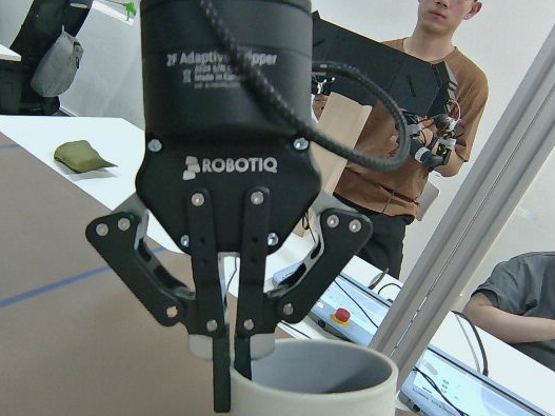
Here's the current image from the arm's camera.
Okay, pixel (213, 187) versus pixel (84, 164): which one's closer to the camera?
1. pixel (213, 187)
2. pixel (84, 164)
1

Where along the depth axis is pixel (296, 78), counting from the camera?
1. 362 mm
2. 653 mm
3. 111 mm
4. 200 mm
4

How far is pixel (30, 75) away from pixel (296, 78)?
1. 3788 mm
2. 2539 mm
2

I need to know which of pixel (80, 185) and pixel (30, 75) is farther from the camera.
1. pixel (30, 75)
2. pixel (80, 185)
1

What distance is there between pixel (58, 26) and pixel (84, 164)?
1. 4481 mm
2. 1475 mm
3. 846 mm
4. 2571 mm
2

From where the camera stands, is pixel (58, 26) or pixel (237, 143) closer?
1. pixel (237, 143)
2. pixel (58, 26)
1

